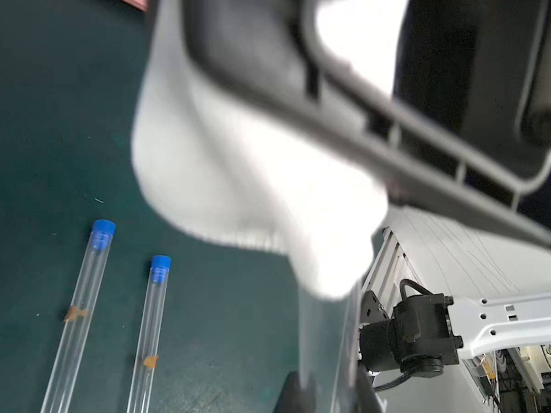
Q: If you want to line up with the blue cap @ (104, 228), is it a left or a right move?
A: Confirmed: left.
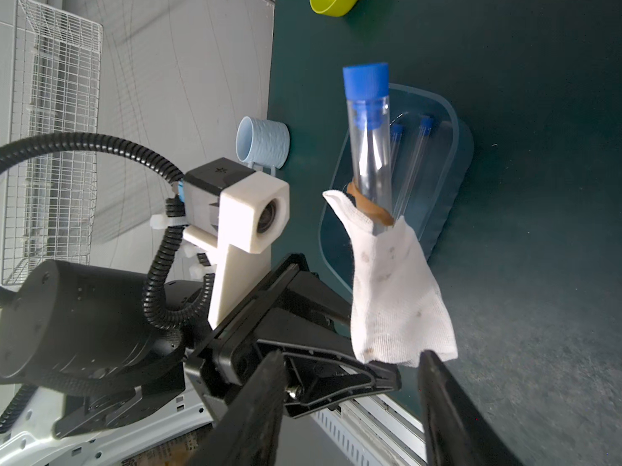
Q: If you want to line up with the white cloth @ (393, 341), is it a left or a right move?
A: Confirmed: right.
